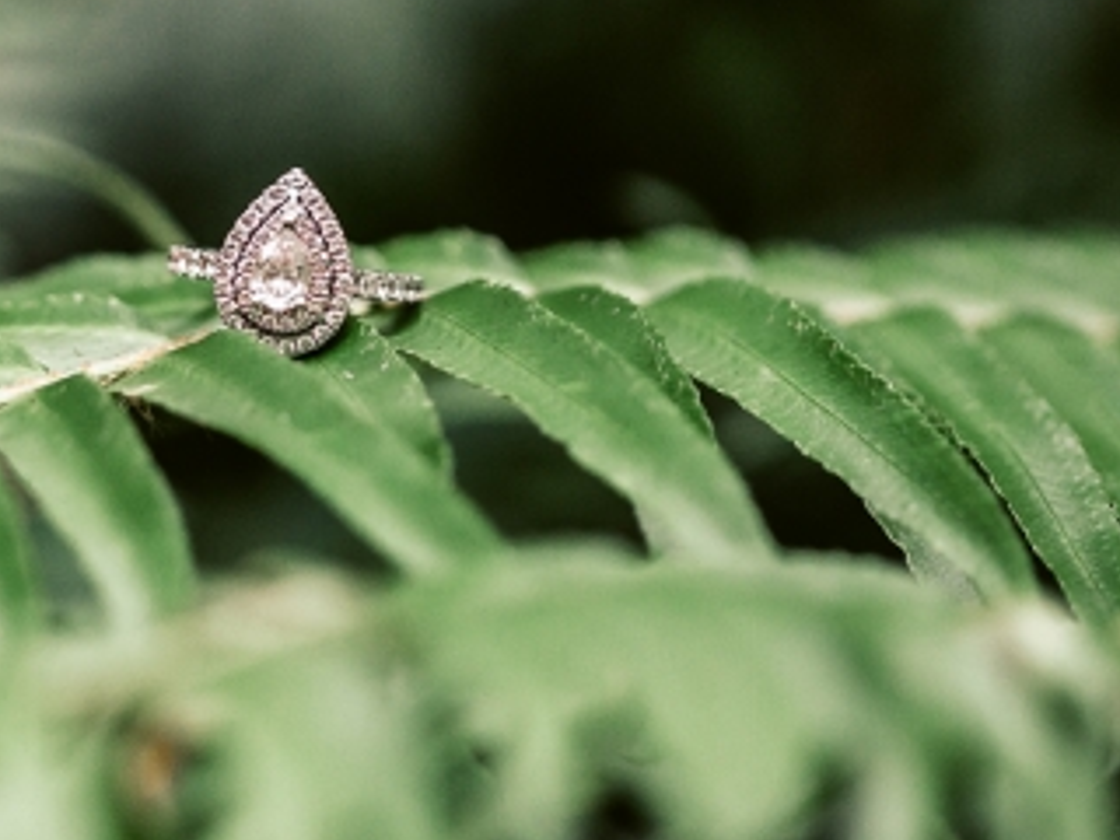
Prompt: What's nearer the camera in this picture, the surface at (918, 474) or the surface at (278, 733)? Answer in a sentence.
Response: The surface at (278, 733) is closer to the camera.

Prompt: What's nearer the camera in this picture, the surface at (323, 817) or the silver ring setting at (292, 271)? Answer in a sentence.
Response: The surface at (323, 817) is closer to the camera.

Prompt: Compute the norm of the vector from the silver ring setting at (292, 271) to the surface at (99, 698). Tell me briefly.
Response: Estimated: 5.2cm.

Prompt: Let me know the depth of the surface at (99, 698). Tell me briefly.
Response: Approximately 9.1cm.

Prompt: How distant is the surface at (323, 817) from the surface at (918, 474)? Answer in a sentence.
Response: I get 5.4cm.

